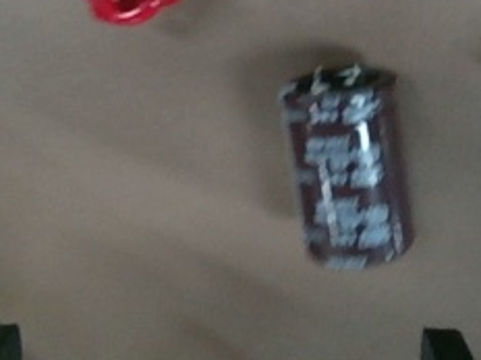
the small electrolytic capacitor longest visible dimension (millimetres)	53
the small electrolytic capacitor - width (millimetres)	27
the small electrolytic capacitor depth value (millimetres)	204
